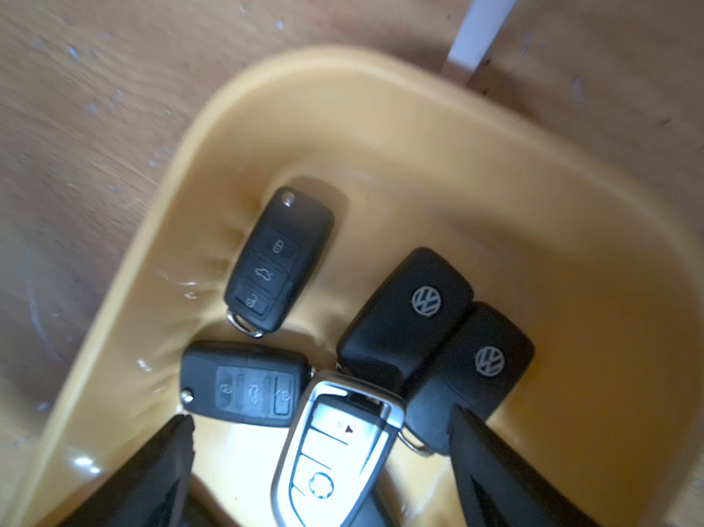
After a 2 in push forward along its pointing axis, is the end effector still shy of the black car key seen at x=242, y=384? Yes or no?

No

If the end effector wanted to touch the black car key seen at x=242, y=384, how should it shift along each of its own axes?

1.3 in to the left / 0.9 in down / 1.4 in forward

